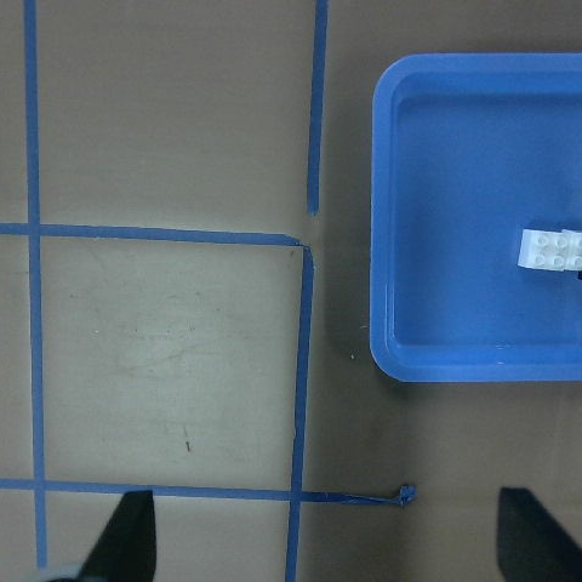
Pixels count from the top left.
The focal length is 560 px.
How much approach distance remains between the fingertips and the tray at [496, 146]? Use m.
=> Around 0.338 meters forward.
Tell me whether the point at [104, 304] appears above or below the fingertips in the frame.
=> The point at [104, 304] appears above the fingertips in the frame.
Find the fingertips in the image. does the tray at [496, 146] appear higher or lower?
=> The tray at [496, 146] is higher in the image.
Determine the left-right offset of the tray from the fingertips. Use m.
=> From here, 0.164 meters to the right.
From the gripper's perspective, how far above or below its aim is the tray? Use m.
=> I'd say 0.146 meters up.
